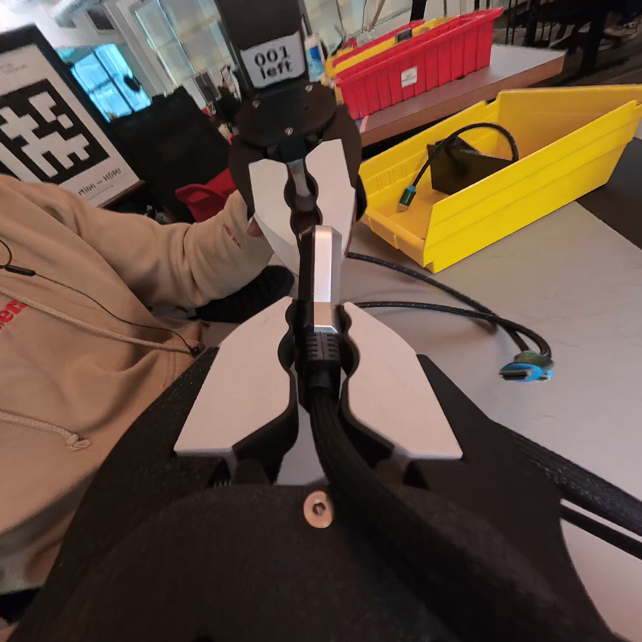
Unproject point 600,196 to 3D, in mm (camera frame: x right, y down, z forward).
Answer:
(365, -162, 352)

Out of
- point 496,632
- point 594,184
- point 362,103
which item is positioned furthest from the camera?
point 362,103

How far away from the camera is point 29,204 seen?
1.057ft

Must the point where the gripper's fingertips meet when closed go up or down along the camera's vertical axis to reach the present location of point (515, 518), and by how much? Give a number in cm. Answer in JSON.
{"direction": "down", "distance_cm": 4.7}

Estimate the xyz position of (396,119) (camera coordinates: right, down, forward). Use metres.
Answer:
(0.188, -0.504, 0.675)

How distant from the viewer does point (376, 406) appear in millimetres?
74

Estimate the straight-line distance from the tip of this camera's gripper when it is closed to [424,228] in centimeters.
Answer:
35.7

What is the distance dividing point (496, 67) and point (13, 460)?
1.154 metres

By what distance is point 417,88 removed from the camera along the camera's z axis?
75.0cm

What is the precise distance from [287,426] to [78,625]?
0.144ft

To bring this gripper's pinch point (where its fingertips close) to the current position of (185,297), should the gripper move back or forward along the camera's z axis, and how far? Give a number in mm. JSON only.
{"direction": "forward", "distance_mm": 299}

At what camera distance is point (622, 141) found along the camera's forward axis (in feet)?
1.040

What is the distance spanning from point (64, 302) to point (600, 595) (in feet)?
1.730

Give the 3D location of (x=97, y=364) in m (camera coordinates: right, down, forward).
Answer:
(-0.274, 0.054, 0.331)

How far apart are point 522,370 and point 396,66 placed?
886 mm

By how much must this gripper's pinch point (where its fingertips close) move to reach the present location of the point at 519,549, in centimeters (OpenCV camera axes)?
(3.6, 4.9, -9.6)

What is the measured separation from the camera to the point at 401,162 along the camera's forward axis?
44.7 centimetres

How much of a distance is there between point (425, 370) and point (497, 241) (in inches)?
14.23

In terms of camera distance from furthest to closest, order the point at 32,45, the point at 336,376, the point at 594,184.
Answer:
the point at 32,45 → the point at 594,184 → the point at 336,376

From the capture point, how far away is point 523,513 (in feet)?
0.175

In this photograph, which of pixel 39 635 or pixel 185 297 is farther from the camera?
pixel 185 297

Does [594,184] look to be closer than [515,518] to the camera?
No

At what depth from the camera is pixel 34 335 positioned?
0.294m

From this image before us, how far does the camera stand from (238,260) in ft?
1.271

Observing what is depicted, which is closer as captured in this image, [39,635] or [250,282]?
[39,635]

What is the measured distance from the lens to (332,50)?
4.732 m

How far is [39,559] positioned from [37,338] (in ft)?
0.731
